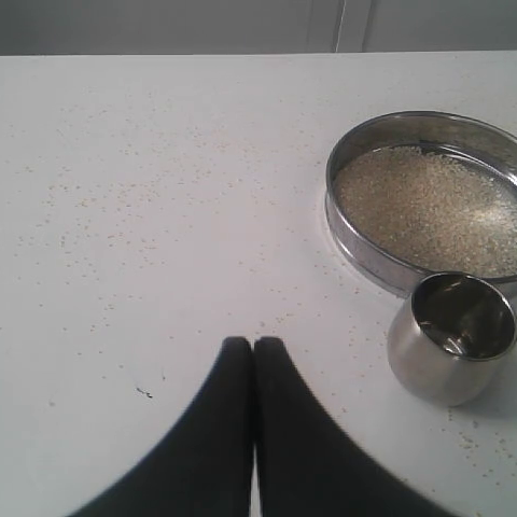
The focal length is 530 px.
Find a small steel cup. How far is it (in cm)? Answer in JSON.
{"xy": [455, 329], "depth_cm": 38.9}
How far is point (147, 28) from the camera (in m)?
1.024
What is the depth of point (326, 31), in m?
1.080
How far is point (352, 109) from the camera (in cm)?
60.2
